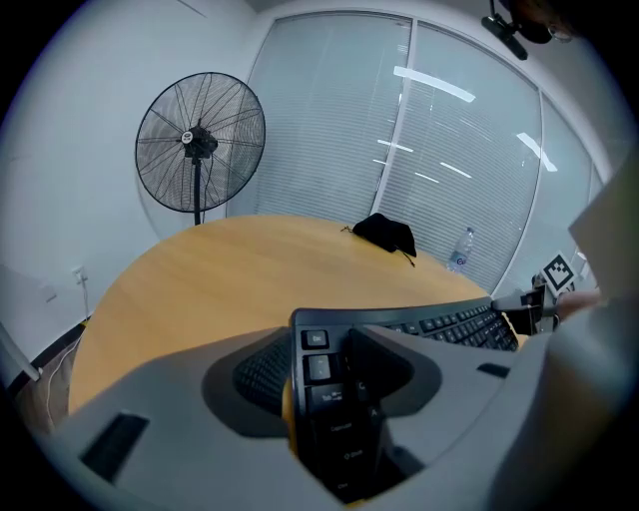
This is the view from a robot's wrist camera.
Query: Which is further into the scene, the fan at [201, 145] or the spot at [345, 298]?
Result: the fan at [201, 145]
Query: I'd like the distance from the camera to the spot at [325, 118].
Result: 67.5 cm
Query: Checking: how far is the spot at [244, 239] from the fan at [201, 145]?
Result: 72.2 cm
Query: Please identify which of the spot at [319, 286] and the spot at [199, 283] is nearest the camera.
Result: the spot at [199, 283]
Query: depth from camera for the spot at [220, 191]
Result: 74.1 cm
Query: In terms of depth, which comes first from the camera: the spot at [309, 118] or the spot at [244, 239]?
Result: the spot at [244, 239]
